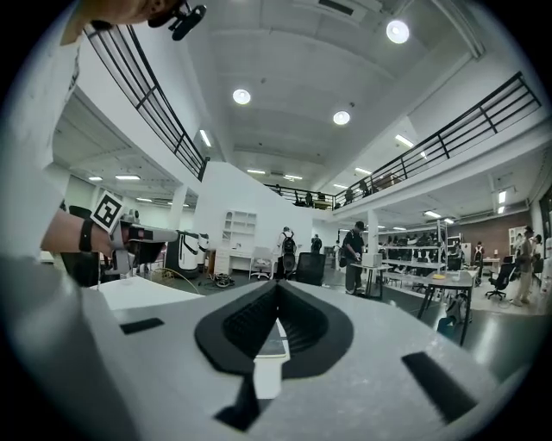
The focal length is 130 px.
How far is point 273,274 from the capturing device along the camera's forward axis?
389.4 centimetres

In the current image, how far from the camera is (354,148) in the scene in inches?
183.81

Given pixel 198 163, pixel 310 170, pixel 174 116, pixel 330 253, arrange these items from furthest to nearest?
pixel 310 170 → pixel 330 253 → pixel 198 163 → pixel 174 116

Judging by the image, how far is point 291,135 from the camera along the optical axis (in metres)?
5.672

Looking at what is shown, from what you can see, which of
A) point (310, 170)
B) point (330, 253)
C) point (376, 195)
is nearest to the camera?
point (376, 195)

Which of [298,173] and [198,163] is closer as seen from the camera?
[198,163]

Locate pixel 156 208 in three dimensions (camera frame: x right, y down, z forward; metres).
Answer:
(-6.328, -0.341, 5.360)

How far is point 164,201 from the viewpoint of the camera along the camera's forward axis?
5192 mm

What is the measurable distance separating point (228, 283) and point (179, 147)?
3.899 meters

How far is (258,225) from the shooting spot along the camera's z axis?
4.106 meters

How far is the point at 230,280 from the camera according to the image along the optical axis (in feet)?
9.467

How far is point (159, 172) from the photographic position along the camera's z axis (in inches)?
115.91

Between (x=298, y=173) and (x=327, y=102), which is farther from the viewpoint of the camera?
(x=298, y=173)

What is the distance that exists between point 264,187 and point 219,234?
216.8 centimetres

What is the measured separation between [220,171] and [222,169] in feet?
0.445

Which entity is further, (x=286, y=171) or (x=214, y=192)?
(x=286, y=171)

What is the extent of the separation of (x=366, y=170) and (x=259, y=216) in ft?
21.251

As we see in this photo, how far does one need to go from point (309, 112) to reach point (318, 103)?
1.763 ft

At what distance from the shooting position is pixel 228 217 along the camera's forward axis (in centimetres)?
395.0

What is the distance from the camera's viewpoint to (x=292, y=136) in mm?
5714

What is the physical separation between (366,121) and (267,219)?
5190 mm

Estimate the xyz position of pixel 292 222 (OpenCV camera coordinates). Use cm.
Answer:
(52.7, 27.3, 432.9)

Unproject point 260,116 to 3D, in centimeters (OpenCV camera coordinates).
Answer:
(-74.4, -425.9, 483.5)
